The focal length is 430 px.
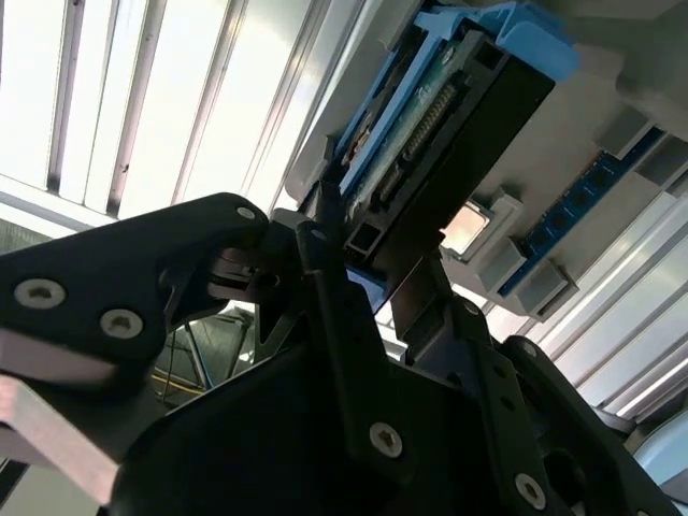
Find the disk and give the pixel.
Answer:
(452,119)

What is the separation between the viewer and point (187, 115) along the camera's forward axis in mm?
260

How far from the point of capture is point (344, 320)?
0.085m

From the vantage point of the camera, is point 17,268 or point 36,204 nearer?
point 17,268

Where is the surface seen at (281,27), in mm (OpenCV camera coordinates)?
(-33, -126, 233)

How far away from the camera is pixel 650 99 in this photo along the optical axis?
0.112 m

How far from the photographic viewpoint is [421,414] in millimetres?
82

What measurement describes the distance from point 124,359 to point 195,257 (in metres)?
0.033

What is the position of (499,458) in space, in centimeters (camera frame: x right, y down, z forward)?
(2.6, 3.4, 7.1)

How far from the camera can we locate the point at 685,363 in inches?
13.96

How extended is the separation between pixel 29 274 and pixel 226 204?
0.048 meters

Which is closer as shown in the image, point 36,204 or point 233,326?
point 36,204

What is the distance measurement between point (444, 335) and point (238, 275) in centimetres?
5.5

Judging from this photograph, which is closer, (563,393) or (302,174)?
(563,393)

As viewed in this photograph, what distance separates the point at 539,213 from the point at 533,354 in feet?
0.610

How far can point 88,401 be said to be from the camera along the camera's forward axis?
2.45 inches

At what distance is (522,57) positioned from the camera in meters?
0.097

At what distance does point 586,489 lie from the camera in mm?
85
